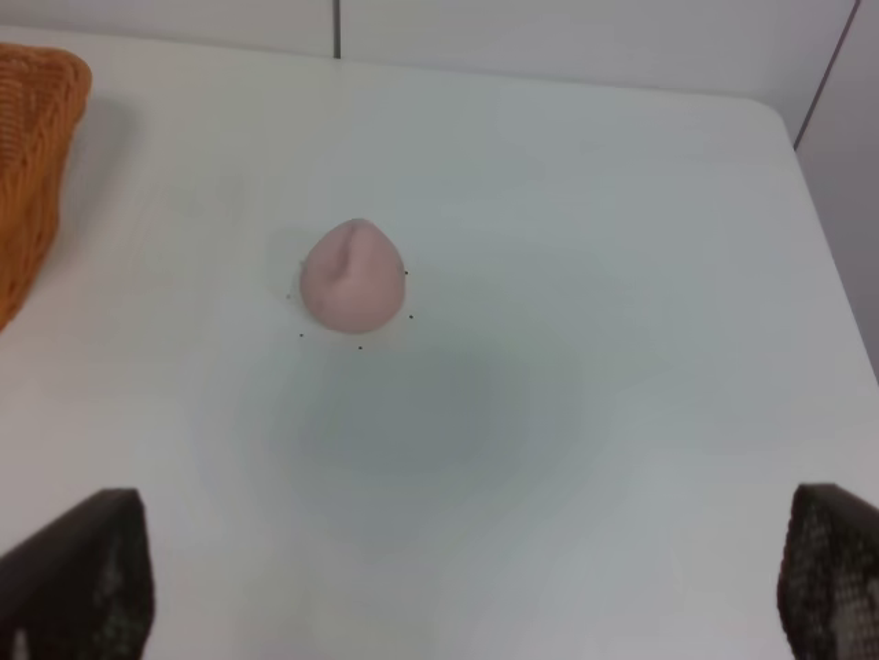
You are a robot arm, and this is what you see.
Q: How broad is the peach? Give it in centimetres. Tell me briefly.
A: Maybe 6.4 centimetres.
